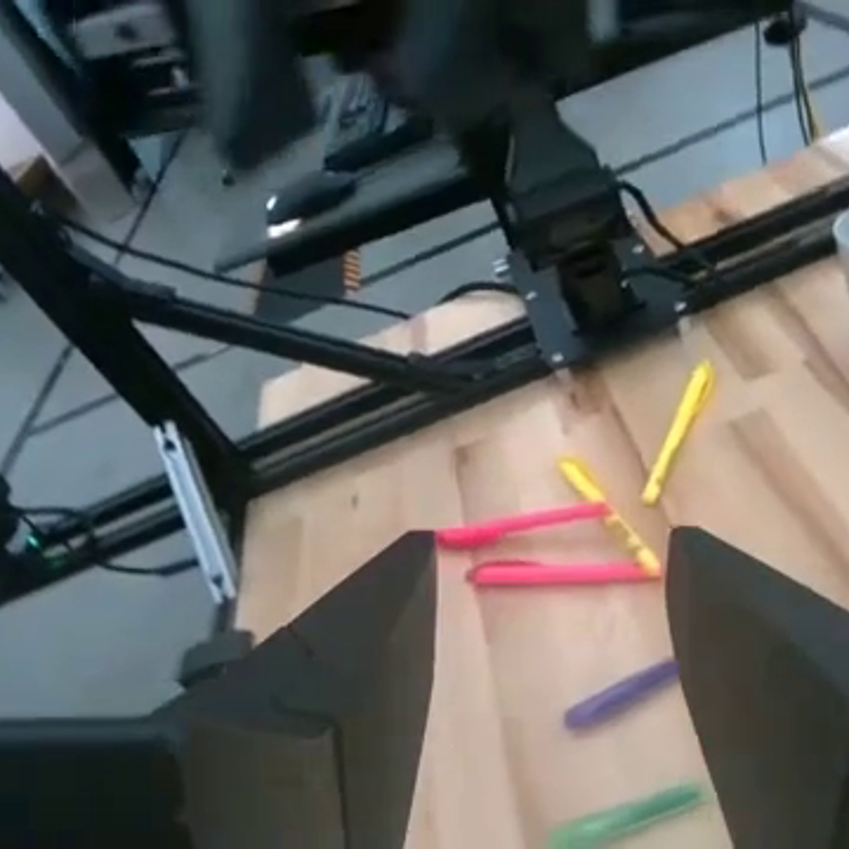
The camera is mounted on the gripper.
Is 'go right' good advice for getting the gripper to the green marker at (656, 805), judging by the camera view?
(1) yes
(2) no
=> 1
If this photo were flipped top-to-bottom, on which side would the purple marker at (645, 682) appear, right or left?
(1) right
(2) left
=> 1
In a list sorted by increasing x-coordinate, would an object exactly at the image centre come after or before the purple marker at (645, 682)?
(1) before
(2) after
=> 1
